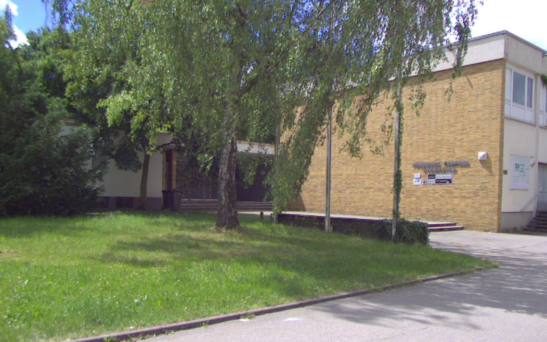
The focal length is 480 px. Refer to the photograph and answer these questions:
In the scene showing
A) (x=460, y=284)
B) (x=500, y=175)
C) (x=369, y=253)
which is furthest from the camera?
(x=500, y=175)

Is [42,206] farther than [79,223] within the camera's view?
Yes

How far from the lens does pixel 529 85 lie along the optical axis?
2323 centimetres

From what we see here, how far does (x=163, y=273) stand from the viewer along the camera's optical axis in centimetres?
651

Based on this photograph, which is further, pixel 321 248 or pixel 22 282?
pixel 321 248

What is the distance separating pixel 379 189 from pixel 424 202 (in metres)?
2.66

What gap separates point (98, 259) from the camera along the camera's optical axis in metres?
7.71

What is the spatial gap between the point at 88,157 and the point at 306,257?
1359cm

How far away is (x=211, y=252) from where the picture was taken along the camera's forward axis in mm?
9135

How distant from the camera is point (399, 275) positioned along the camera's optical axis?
7857mm

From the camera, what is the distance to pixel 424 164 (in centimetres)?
2376

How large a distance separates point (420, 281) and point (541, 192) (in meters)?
19.1

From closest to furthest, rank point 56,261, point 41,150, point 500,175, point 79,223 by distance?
point 56,261, point 79,223, point 41,150, point 500,175

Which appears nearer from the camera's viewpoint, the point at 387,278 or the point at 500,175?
the point at 387,278

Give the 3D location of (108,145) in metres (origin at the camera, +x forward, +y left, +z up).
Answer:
(19.51, 6.91, 1.02)

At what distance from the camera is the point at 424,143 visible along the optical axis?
23.8 metres

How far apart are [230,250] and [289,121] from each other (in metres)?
2.84

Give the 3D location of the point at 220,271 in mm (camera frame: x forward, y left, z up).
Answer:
(7039, 798, -1457)

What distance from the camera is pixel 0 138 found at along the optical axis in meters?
15.0

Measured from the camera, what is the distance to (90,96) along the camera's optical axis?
21463mm

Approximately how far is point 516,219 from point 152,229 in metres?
16.7

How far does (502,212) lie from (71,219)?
17.4 metres

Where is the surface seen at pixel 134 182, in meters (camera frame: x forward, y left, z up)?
(23.95, 7.15, -0.58)
